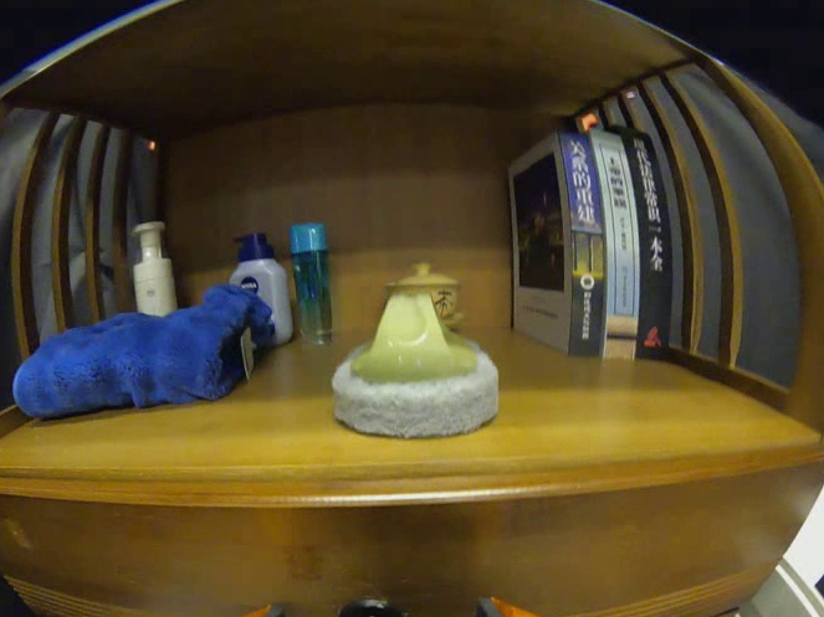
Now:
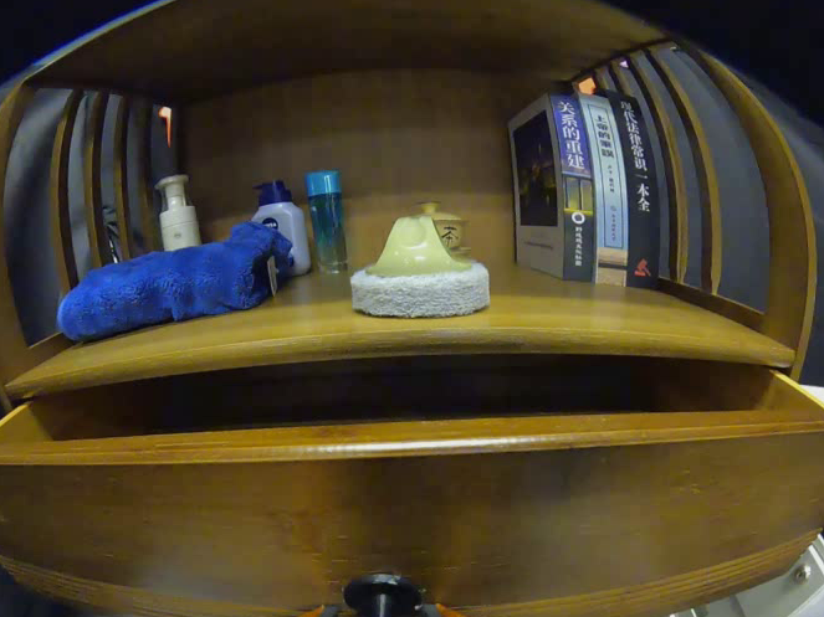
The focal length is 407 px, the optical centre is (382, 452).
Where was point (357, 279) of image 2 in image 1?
[340, 382]
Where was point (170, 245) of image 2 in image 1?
[143, 303]
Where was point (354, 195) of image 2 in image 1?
[341, 251]
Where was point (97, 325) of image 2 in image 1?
[53, 405]
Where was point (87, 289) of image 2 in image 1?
[42, 362]
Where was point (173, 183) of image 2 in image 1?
[149, 230]
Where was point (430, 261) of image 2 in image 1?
[429, 362]
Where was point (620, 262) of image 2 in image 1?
[630, 332]
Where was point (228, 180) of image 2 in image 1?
[208, 228]
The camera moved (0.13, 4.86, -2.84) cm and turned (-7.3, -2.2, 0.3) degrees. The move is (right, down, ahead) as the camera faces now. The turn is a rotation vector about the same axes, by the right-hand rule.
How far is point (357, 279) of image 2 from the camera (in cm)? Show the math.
Same point in image 1: (340, 382)
Lens distortion: too large to triangulate
Depth ≈ 19.9 cm
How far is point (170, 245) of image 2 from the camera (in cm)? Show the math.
Same point in image 1: (143, 303)
Lens distortion: too large to triangulate
Depth ≈ 36.5 cm
